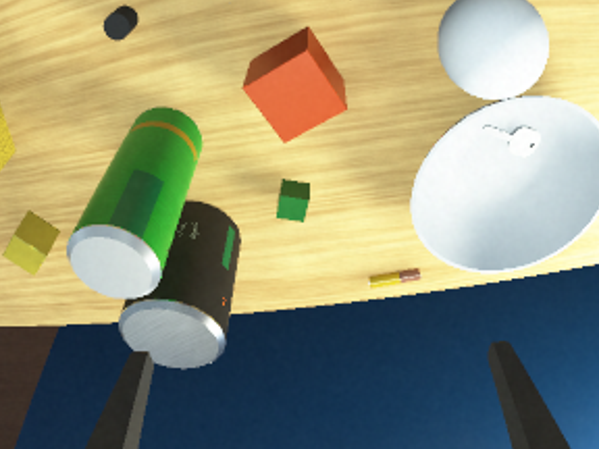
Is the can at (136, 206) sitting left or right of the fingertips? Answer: left
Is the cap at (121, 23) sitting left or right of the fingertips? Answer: left
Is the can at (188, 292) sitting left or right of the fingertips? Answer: left
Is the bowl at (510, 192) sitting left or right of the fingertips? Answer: right
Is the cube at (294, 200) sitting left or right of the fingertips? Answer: left
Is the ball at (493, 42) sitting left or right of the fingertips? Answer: right
